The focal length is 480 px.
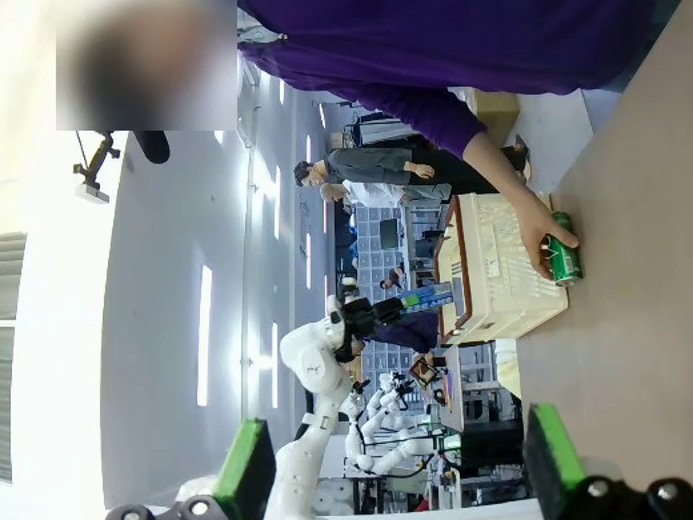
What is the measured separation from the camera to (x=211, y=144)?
319.0 centimetres

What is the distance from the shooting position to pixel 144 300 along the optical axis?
2.337 meters

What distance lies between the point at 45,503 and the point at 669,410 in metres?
2.413

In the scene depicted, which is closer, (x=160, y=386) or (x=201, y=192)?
(x=160, y=386)

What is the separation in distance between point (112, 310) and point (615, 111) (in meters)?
2.140

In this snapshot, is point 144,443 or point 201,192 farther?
point 201,192

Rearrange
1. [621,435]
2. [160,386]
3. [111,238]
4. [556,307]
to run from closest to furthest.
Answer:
[621,435] < [556,307] < [111,238] < [160,386]

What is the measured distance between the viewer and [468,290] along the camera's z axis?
0.877 meters

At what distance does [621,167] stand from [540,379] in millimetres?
588

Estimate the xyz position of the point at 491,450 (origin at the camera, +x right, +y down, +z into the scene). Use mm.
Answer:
(845, 1116, 2592)

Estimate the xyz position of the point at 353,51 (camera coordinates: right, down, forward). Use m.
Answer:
(0.009, -0.295, 0.638)

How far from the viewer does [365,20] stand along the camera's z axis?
586 millimetres

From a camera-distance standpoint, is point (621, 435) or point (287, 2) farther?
point (621, 435)

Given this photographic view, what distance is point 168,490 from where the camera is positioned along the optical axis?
2.297 m

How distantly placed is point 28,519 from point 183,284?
160.2 cm

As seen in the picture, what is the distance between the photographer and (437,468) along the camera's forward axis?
2715mm

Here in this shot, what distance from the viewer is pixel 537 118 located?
3.221 m

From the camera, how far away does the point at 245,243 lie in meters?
3.658

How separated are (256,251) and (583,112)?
261.3cm

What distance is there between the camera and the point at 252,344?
3.625m

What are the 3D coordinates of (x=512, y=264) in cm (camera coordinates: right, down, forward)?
(31.9, 0.8, 89.0)

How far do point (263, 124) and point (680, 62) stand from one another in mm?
4003

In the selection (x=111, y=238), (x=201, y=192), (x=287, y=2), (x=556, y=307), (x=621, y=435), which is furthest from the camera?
(x=201, y=192)
